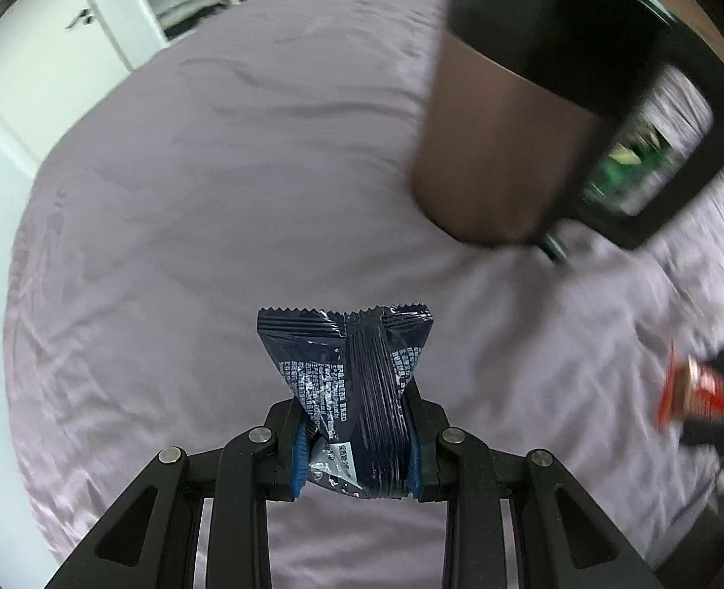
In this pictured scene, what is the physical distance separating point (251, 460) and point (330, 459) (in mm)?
22

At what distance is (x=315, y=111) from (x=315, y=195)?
11.7cm

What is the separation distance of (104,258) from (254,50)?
1.284 feet

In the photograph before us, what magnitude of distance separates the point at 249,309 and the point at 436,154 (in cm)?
15.9

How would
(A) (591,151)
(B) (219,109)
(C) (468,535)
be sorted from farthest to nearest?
(B) (219,109), (A) (591,151), (C) (468,535)

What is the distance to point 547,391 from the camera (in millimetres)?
151

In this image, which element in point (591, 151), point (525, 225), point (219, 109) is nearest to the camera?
point (591, 151)

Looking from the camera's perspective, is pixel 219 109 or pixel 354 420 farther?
pixel 219 109

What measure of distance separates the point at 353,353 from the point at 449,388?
94 mm

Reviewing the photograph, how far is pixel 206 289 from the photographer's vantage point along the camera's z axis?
0.192 metres

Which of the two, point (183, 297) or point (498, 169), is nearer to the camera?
point (498, 169)

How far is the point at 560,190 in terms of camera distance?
0.142m

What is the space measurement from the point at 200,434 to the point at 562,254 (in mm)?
284

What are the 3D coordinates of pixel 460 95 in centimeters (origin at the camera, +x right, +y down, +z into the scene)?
(5.5, -11.0, 13.6)

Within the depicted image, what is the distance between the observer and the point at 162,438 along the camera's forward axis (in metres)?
0.151

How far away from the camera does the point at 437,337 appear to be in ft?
0.563

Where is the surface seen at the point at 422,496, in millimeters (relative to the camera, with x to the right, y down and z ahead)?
(15, 50, 62)

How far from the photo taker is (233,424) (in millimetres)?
156

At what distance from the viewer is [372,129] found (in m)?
0.247

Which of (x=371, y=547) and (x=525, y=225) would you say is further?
(x=525, y=225)

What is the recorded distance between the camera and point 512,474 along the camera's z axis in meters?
0.062

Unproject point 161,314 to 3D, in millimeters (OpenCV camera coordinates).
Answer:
(-147, 14, 187)

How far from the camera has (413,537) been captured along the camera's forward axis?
0.124m
